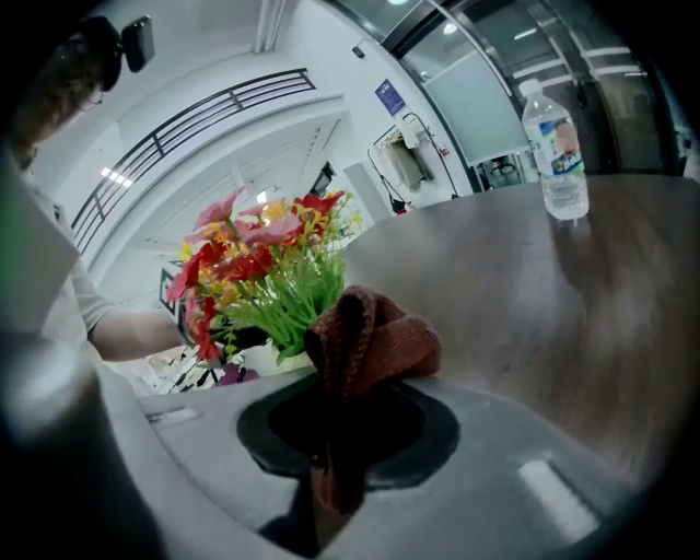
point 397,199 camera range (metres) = 2.34
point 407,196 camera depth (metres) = 2.26
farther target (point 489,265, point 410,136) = point 410,136
